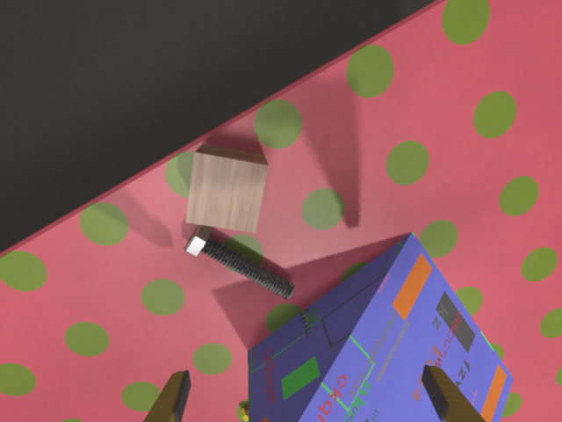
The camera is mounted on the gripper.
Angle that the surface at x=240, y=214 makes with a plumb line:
90 deg
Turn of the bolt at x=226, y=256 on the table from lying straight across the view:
35 deg
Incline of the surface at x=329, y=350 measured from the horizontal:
90 deg
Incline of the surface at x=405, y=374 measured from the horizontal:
34 deg
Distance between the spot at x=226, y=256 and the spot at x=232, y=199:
42 mm
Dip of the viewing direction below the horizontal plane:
71 deg
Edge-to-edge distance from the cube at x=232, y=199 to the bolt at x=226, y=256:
8 mm
